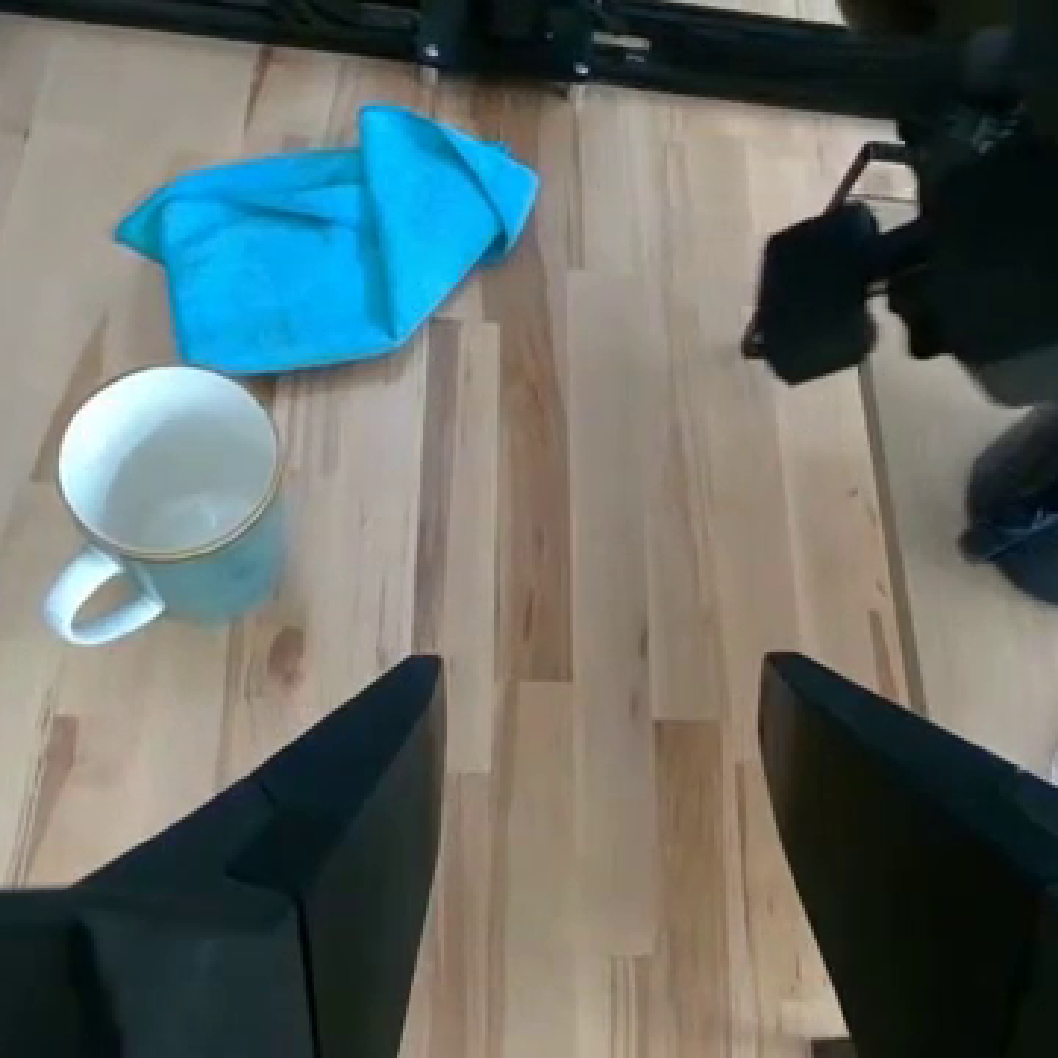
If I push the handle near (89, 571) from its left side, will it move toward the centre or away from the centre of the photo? toward the centre
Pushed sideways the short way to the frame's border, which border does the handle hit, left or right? left
